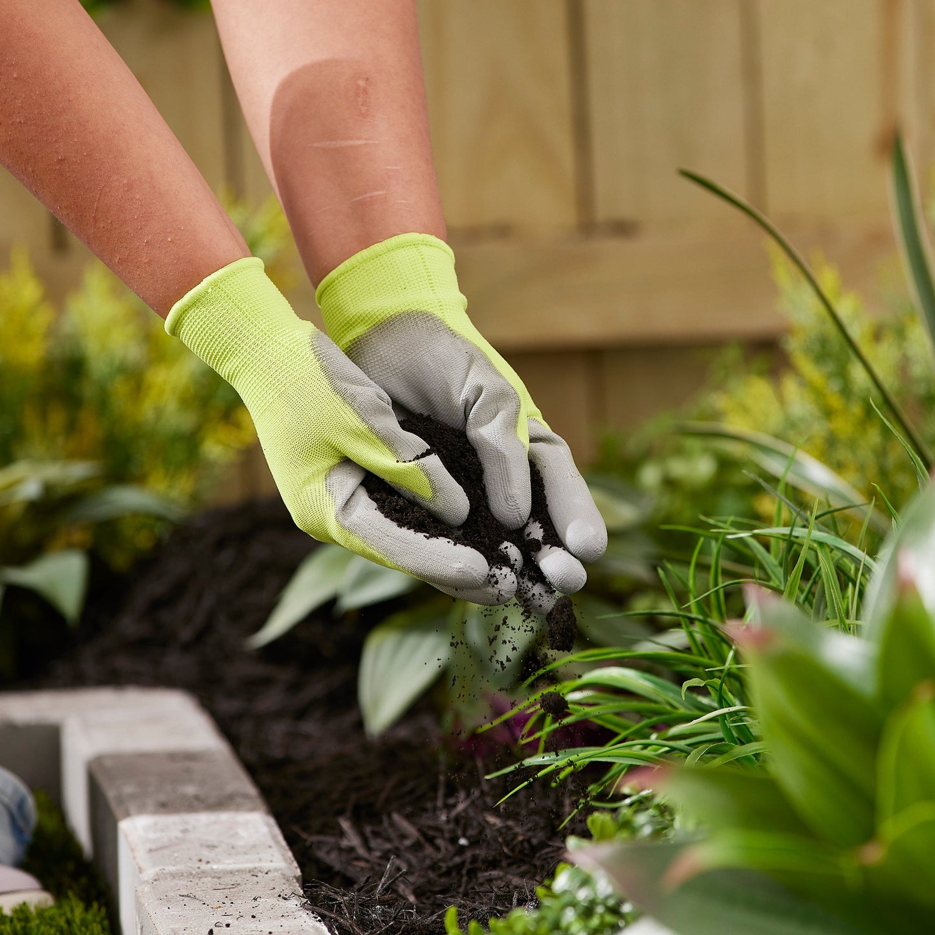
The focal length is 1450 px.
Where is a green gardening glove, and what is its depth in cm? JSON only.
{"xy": [462, 391], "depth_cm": 79.1}
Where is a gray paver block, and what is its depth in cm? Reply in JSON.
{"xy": [163, 792], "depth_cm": 84.8}
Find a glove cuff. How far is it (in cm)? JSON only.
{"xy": [390, 286], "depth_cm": 80.2}
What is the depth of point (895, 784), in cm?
50.7
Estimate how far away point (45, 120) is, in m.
0.708
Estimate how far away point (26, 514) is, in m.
1.243
